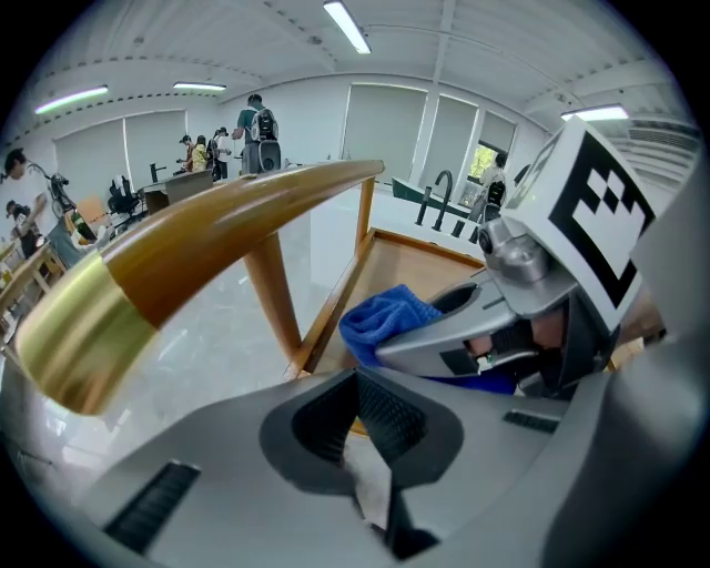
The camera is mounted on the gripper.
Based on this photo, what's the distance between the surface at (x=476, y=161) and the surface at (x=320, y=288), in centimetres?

398.4 centimetres

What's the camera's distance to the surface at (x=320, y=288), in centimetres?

120.3 centimetres

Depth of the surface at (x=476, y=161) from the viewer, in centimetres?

252.2 centimetres

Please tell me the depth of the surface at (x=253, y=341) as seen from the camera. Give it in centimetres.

80.9 centimetres

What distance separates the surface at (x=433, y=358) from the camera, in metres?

0.091 metres

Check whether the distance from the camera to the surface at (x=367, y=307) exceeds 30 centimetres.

Nope

